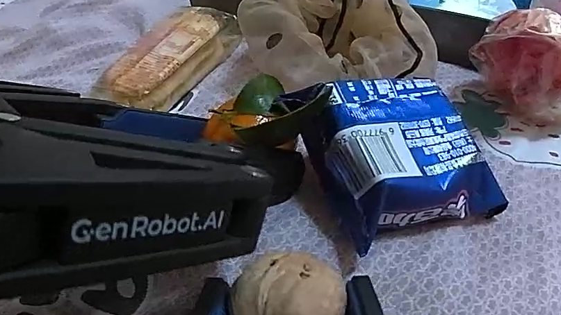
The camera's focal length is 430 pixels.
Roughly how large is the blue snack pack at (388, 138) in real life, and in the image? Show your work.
True size ≈ 5.5 cm
Opposite edges: (361, 80), (428, 222)
Apparent size = sqrt((428 - 361)^2 + (222 - 80)^2) = 157 px
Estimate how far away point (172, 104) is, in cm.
21.1
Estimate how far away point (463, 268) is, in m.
0.130
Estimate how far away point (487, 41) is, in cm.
16.4
